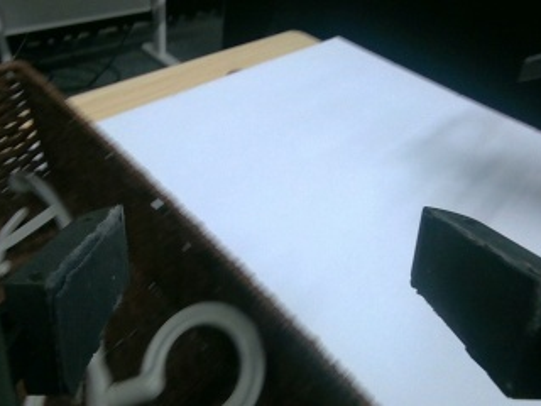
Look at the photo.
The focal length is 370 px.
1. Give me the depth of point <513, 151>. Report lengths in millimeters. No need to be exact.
Close to 549 millimetres.
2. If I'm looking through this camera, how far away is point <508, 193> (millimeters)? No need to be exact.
Depth: 477 millimetres.
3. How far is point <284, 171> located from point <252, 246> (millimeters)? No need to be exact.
~120 millimetres
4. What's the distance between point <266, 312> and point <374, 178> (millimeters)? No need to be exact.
My estimate is 319 millimetres.
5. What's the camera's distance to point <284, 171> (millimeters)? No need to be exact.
Approximately 435 millimetres.
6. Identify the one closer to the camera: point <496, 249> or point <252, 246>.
Point <496, 249> is closer to the camera.
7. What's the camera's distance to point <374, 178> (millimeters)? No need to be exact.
455 millimetres, roughly.
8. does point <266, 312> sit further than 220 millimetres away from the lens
no
